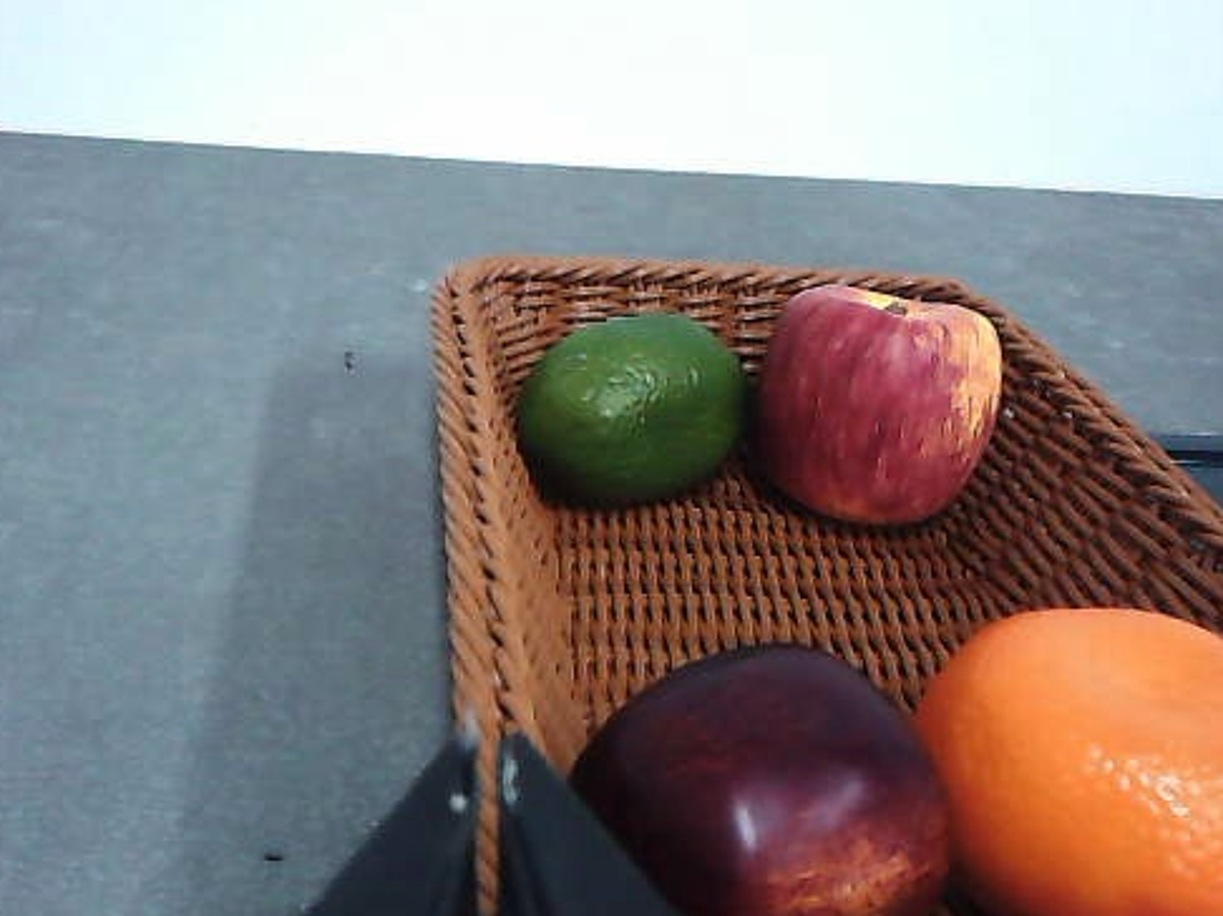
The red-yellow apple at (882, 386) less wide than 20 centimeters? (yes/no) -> yes
